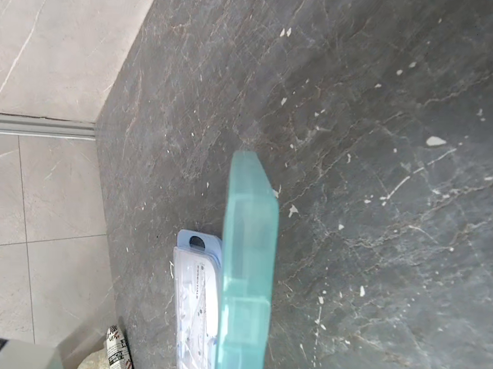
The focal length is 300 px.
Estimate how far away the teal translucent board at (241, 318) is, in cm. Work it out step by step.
True size ≈ 1.8 cm
Edges: (219, 317), (269, 321)
Size in the image = √((269 - 219)² + (321 - 317)²) = 50 px
Distance from the camera = focal length · true size / size in the image = 300 · 1.8 / 50 = 10.8 cm
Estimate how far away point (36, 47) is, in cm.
56.9
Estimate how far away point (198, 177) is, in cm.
39.4
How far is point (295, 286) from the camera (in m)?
0.27
